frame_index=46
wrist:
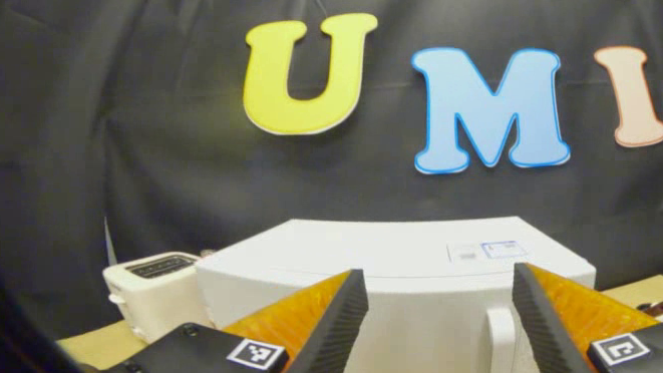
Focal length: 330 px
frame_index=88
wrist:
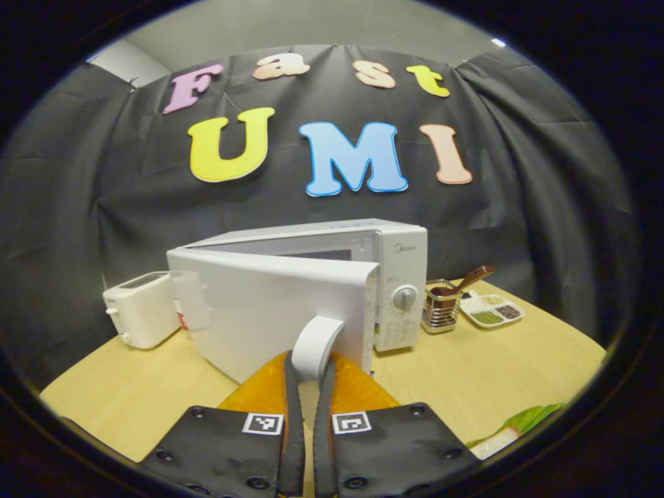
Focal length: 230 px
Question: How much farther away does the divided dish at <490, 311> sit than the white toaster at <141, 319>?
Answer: Approx. 10.8 cm

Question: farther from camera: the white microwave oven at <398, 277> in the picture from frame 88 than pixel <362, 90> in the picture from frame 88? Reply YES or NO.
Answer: NO

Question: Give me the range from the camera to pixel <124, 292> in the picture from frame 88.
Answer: Approx. 33.0 cm

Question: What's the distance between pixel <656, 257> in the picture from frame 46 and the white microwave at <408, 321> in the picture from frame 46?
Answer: Approx. 72.3 cm

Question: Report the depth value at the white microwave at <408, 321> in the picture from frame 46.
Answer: Approx. 27.2 cm

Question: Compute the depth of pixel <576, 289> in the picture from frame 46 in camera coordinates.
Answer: Approx. 10.0 cm

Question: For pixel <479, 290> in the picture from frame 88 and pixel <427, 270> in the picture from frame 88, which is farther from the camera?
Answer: Pixel <427, 270> in the picture from frame 88

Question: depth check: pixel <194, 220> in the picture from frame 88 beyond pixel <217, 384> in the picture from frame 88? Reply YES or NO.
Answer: YES

